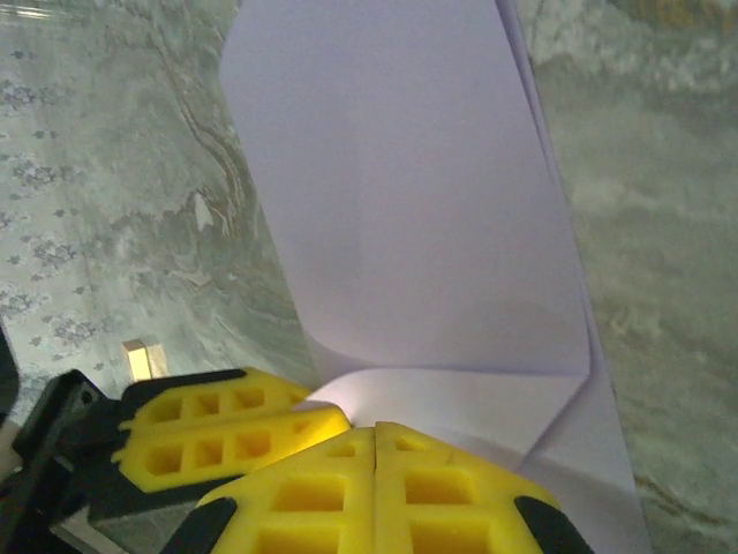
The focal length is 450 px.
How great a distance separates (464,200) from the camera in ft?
0.30

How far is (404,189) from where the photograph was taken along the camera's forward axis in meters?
0.10

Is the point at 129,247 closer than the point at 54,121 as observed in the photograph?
Yes

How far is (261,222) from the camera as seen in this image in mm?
166

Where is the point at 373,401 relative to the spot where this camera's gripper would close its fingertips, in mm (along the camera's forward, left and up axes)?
(38, 0, 0)

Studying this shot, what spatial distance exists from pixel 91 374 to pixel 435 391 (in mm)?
695

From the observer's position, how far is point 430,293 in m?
0.11

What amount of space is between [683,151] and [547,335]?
3.7 centimetres

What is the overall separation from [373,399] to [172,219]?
0.18 meters

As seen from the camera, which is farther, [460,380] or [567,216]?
[460,380]

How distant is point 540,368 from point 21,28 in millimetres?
831

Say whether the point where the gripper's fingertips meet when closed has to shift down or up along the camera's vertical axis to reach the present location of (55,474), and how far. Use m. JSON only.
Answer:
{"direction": "down", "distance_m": 0.020}

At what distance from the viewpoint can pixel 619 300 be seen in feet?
0.24

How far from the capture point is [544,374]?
0.09m

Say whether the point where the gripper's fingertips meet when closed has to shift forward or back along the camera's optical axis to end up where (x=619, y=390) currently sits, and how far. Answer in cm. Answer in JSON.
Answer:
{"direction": "back", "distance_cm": 1.8}

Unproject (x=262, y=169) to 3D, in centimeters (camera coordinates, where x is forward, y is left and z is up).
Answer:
(15.7, 3.8, 3.8)

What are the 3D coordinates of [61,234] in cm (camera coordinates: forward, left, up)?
(64.4, 44.6, 6.2)

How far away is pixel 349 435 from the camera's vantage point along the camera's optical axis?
85mm

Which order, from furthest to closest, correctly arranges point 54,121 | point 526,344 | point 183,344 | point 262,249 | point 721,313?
1. point 54,121
2. point 183,344
3. point 262,249
4. point 526,344
5. point 721,313

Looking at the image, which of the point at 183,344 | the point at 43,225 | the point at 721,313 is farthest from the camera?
the point at 43,225

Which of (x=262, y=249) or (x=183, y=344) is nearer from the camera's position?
(x=262, y=249)

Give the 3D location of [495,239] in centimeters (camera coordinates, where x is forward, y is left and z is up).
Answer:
(8.8, -2.4, 0.7)

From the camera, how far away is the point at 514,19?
0.248 feet

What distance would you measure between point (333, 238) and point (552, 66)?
2.96 inches

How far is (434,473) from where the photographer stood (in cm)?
7.1

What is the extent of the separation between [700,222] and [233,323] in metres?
0.19

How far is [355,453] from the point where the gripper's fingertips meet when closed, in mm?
16
